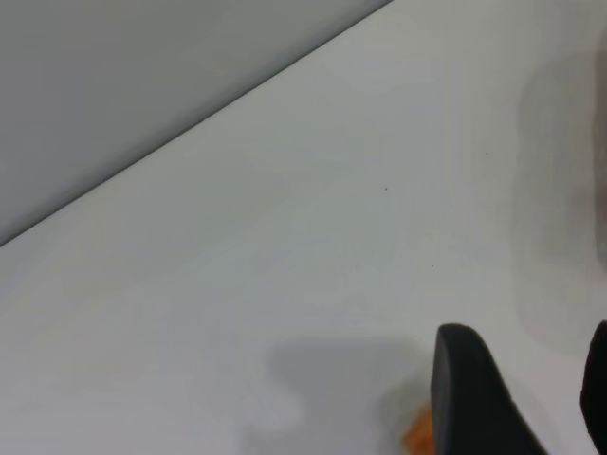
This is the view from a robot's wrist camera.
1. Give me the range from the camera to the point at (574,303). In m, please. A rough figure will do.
It's roughly 0.38 m from the lens.
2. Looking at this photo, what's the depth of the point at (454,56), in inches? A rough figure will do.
That's 17 in.
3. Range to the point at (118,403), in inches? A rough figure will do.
Its depth is about 16 in.
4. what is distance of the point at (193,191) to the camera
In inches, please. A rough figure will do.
Looks like 17 in.
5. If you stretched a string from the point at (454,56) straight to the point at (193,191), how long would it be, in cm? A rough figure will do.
Estimated: 22 cm.
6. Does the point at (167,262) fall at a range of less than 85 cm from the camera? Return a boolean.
True
